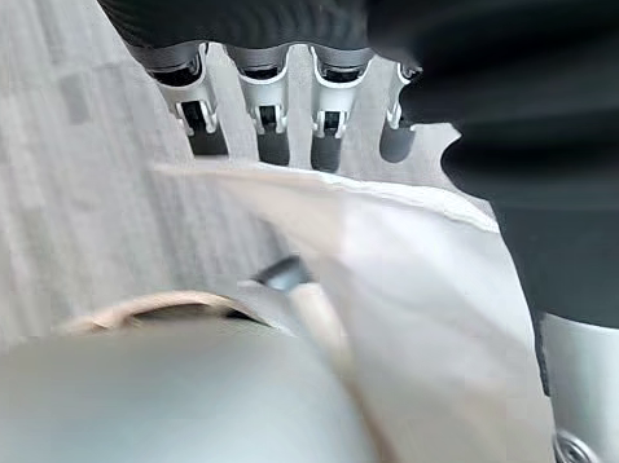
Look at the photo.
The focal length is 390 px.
Input: Tell me how much more distant the point at column 185, row 272 is than the point at column 202, row 1.
A) 48.1 centimetres B) 80.1 centimetres
Output: A
Input: How long would a straight line from the point at column 202, row 1 to the point at column 213, row 270 be?
A) 23.8 centimetres B) 50.5 centimetres C) 107.1 centimetres
Output: B
Input: Give me the depth of the point at column 139, row 255.
A) 35.0 centimetres B) 22.1 centimetres C) 88.1 centimetres D) 55.6 centimetres
Output: D
Input: what is distance of the point at column 241, row 32 to the camera
A) 19.6 centimetres B) 8.3 centimetres C) 12.8 centimetres
Output: B
Input: Determine the distance from the point at column 574, row 250 to the point at column 185, row 272.
A) 31.8 centimetres B) 54.1 centimetres
Output: B
